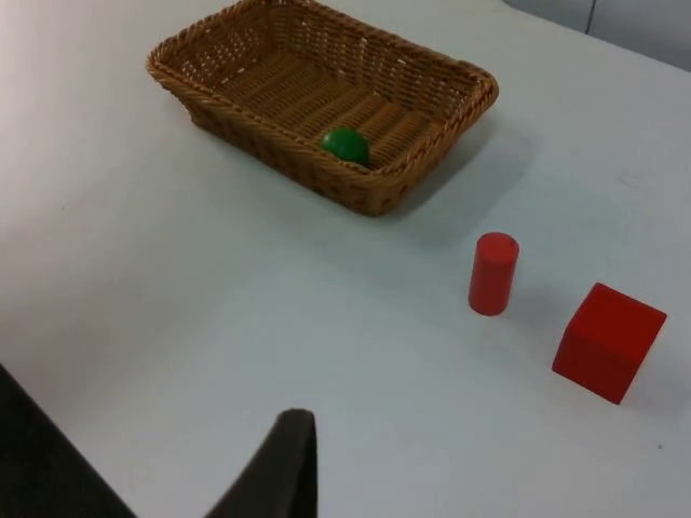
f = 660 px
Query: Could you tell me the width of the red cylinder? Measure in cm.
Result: 2.7 cm
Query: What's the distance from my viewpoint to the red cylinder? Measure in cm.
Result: 45.1 cm
